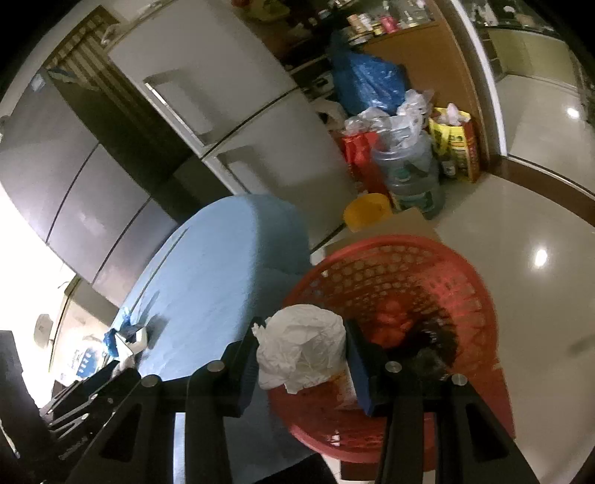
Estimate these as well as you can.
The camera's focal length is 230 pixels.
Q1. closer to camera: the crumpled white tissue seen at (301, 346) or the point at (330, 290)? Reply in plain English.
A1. In this photo, of the crumpled white tissue seen at (301, 346) and the point at (330, 290), the one closer to the camera is the crumpled white tissue seen at (301, 346).

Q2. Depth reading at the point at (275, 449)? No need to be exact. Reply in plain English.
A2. Along the camera's viewing axis, the point at (275, 449) is 0.18 meters out.

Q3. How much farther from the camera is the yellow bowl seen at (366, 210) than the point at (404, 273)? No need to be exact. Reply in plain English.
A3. Along the depth axis, the yellow bowl seen at (366, 210) lies beyond the point at (404, 273) by 0.62 meters.

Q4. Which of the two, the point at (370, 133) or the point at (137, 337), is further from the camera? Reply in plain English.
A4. For the point at (370, 133) versus the point at (137, 337), the deeper object is the point at (370, 133).

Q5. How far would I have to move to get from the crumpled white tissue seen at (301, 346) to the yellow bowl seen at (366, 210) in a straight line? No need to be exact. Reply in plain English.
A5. A straight line from the crumpled white tissue seen at (301, 346) to the yellow bowl seen at (366, 210) would be 0.88 meters long.

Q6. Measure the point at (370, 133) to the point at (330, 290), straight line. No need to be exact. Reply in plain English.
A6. Measured in 3D, the distance from the point at (370, 133) to the point at (330, 290) is 0.88 meters.

